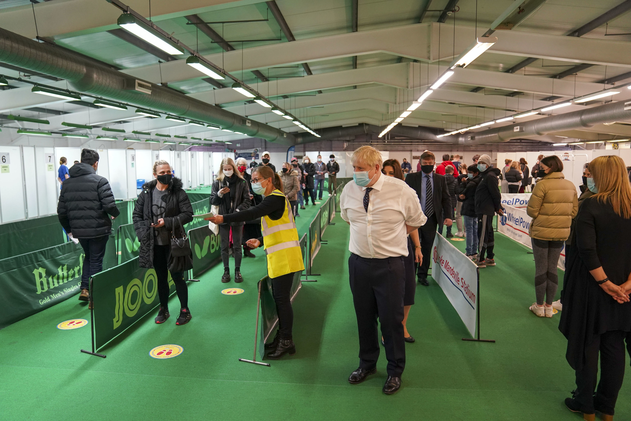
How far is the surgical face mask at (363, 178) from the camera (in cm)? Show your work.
Edge pixels: (353, 179), (370, 179)
Actual size across the view: about 12.6 cm
Apparent size = 370 - 353 = 17 px
Focal length: about 440 px
Depth = focal length * actual size / apparent size = 440 * 12.6 / 17 = 326.1 cm
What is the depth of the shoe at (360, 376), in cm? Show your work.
Edge pixels: (351, 383), (375, 366)
Actual size across the view: about 23.2 cm
Apparent size = sqrt((375 - 351)^2 + (383 - 366)^2) = 29 px
Depth = focal length * actual size / apparent size = 440 * 23.2 / 29 = 352.0 cm
